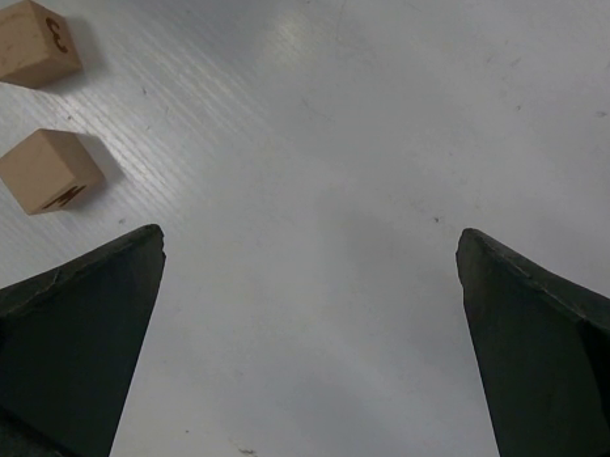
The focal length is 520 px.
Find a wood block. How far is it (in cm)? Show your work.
Location: (26, 43)
Endpoints: (12, 5), (44, 85)
Size in the image = sqrt((44 - 12)**2 + (85 - 5)**2) = 86 px
True size ~ 4.0 cm
Distance = focal length * true size / size in the image = 520 * 4.0 / 86 = 24.2 cm
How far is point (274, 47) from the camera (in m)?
0.262
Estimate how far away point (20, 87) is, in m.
0.265
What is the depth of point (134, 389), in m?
0.267
